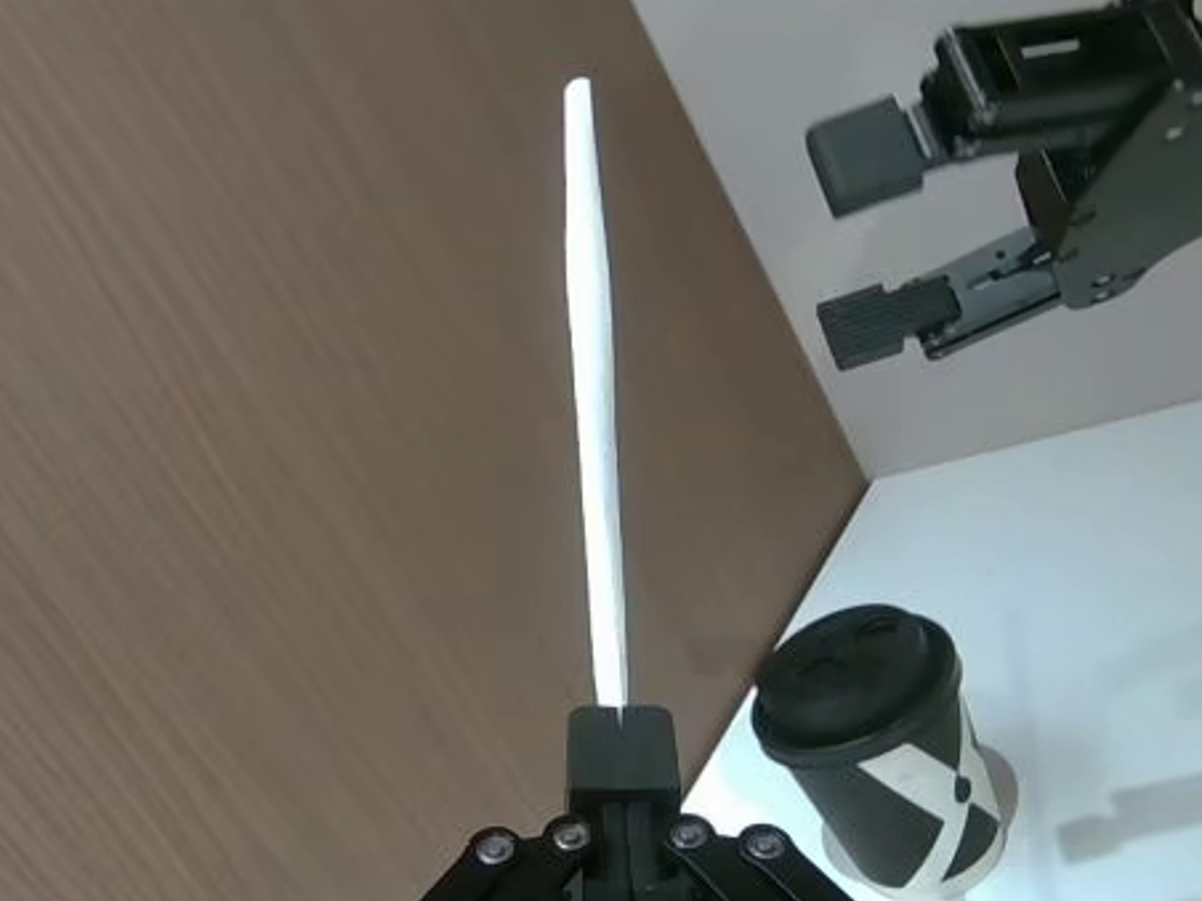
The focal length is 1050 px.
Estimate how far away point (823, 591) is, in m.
0.729
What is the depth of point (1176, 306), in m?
0.667
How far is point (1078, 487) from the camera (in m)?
0.674
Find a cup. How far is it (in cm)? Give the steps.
Pixel: (857, 705)
Endpoints: (835, 615), (913, 899)
Size in pixels = √((913 - 835)² + (899 - 615)²) = 295 px
Actual size ≈ 12.2 cm
Distance = focal length · actual size / size in pixels = 1050 · 12.2 / 295 = 43.4 cm
